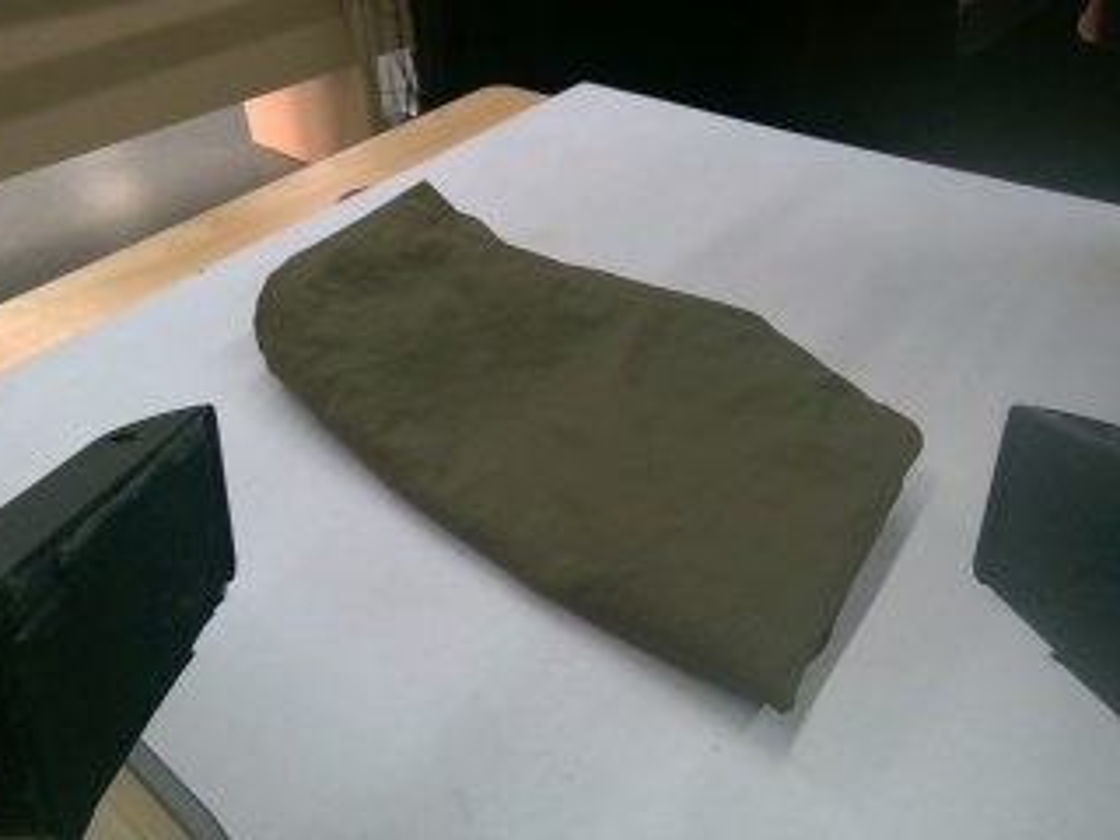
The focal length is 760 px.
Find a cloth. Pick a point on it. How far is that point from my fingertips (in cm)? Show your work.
Where the fingertips would meet: pixel (589, 434), depth ~ 11.2 cm
Cloth: pixel (586, 411), depth ~ 31.0 cm
Forward = object depth - fingertip depth = 31.0 - 11.2 = 19.8 cm
Right of the fingertips ~ 1.6 cm
Down from the fingertips ~ -0.6 cm
Total distance = sqrt(forward**2 + right**2 + down**2) = sqrt(19.8**2 + 1.6**2 + (-0.6)**2) = 19.9 cm
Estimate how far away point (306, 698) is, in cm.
24.8
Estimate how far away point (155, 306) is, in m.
0.421
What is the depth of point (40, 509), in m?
0.065
